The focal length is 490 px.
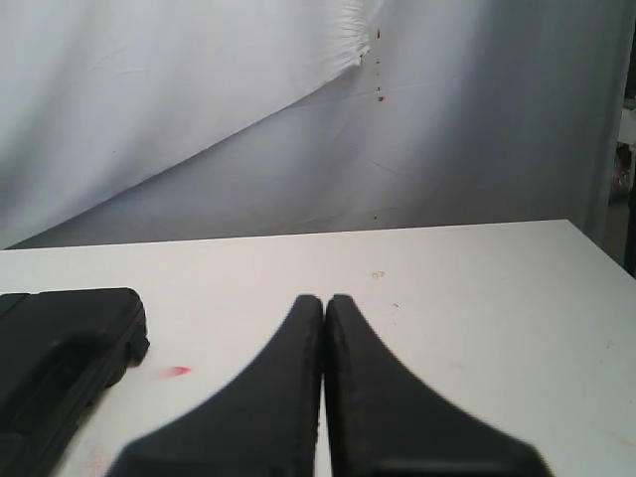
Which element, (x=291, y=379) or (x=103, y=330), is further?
(x=103, y=330)

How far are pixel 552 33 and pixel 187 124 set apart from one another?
2.099 feet

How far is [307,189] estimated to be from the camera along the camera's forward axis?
942 millimetres

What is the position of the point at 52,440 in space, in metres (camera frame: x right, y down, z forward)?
(-0.183, 0.153, 0.341)

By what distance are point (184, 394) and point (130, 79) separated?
597mm

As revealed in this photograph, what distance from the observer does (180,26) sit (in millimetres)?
805

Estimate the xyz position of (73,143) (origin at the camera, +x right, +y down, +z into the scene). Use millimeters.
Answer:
(-432, -133, 876)

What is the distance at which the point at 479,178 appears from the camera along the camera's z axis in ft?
3.069

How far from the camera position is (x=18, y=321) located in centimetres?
44.8

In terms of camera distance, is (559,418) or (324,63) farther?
(324,63)

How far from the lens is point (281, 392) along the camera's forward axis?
0.238 feet

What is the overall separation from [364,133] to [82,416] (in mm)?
646

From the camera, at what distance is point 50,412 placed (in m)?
0.360

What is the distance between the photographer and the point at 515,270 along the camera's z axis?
573 millimetres

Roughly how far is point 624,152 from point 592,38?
21.9 centimetres

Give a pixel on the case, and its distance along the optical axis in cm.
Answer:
[59,353], 41.7 cm

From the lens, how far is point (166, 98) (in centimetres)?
85.3
